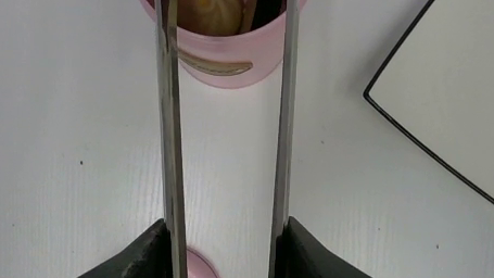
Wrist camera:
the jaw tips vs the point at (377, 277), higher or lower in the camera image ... higher
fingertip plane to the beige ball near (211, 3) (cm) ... 23.5
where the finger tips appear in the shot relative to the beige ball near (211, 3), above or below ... below
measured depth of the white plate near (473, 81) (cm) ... 35.7
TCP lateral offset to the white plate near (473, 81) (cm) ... right by 21.1
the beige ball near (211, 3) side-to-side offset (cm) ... left by 1.1
